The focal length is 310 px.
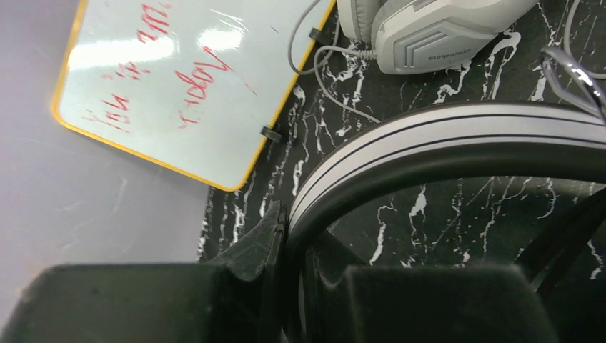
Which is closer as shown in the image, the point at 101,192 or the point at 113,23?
the point at 113,23

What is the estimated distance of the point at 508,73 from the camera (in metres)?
0.298

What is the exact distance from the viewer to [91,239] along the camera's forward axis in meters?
0.474

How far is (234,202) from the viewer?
0.537m

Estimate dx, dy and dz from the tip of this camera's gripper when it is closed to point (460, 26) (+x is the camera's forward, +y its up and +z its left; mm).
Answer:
(114, 145, -143)

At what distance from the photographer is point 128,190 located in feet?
1.647

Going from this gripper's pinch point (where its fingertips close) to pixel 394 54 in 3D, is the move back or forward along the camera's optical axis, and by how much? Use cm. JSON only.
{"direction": "forward", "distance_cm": 14.7}

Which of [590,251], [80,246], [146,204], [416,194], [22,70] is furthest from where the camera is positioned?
[146,204]

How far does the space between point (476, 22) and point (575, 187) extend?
16.5 centimetres

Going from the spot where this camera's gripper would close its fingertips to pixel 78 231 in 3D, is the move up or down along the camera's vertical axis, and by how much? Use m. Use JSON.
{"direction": "down", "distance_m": 0.069}

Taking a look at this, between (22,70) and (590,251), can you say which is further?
(22,70)

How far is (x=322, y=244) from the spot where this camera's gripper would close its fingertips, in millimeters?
57

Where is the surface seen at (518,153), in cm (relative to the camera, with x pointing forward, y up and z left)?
(7.0, 0.5, -5.0)

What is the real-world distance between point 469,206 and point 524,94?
117mm

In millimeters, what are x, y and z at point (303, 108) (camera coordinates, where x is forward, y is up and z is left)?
(457, 97, -9)

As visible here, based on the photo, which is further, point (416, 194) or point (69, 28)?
point (69, 28)

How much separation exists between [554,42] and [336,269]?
33.5 centimetres

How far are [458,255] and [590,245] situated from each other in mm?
101

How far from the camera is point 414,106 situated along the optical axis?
35.4cm

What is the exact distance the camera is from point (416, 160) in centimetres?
7.7

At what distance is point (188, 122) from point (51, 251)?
0.270 metres

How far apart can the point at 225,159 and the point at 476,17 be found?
0.354 m

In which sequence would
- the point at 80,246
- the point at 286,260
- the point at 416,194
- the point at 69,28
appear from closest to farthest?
the point at 286,260
the point at 416,194
the point at 69,28
the point at 80,246

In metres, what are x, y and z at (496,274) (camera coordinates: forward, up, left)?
(0.033, -0.011, -0.022)

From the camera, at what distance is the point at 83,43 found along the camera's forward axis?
385 millimetres

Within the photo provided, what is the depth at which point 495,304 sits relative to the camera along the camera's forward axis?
0.102 ft

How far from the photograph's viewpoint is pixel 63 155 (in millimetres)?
429
